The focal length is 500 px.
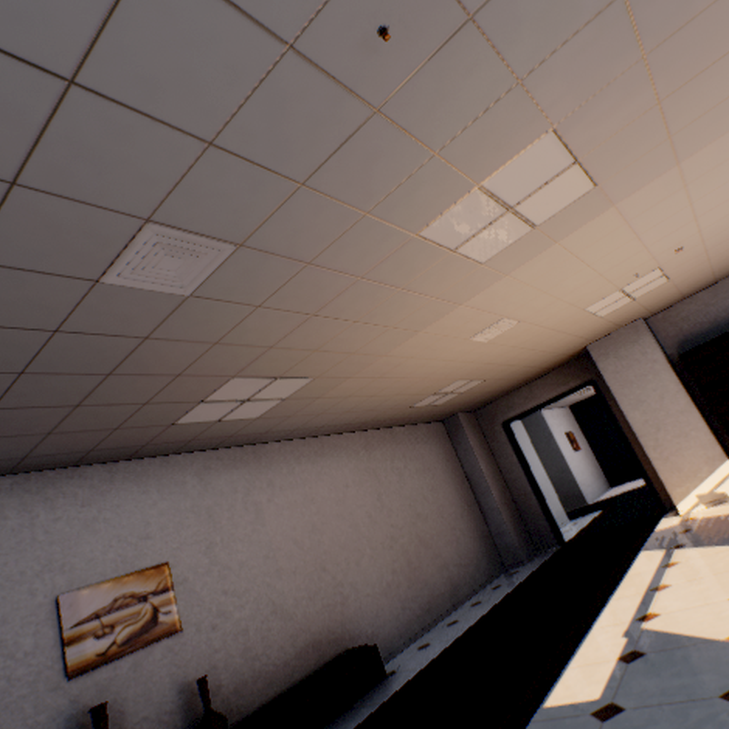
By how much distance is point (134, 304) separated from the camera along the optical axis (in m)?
2.78

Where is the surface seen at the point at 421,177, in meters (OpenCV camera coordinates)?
(0.31, -1.01, 2.60)

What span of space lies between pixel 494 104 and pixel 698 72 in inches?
51.7

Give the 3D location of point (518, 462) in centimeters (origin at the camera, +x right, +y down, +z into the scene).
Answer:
(313, 197, 1001)

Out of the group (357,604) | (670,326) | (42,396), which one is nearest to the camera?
(42,396)

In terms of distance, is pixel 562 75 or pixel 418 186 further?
pixel 418 186

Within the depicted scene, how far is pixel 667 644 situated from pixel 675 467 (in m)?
4.96

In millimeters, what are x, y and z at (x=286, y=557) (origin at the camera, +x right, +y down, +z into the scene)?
(-914, 2276, 6081)

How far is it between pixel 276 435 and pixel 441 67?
5.19 m

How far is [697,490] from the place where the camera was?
752 centimetres

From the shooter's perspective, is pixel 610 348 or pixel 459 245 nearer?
pixel 459 245

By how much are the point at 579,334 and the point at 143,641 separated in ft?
21.8

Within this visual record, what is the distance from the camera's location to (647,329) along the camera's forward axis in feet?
26.1

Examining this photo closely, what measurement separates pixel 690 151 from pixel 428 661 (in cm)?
558

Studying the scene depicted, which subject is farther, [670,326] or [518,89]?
[670,326]

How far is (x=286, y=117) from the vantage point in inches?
76.7

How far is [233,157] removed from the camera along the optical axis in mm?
2050

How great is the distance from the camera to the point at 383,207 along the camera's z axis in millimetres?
2730

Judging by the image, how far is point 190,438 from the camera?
5.32m

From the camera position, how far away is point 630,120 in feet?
9.07

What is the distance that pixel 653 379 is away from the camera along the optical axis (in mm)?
7898

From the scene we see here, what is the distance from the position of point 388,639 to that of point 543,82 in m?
6.57

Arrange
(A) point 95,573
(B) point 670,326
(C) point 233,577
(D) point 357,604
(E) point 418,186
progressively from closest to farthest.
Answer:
(E) point 418,186 → (A) point 95,573 → (C) point 233,577 → (D) point 357,604 → (B) point 670,326
